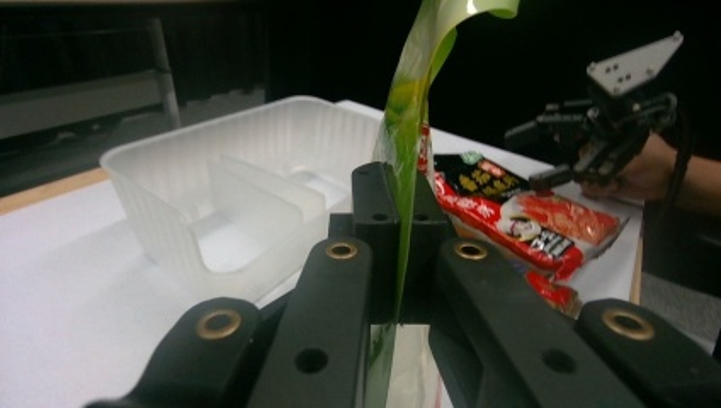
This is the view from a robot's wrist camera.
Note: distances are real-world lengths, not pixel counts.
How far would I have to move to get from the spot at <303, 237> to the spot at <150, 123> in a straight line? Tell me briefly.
It comes to 2.195 metres.
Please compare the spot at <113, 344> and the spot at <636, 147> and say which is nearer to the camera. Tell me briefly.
Looks like the spot at <113, 344>.
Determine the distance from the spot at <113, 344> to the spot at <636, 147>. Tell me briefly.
I'd say 0.490 metres.
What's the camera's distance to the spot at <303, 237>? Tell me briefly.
Its depth is about 0.301 metres.
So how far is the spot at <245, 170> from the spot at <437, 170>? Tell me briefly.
They're about 0.222 metres apart.
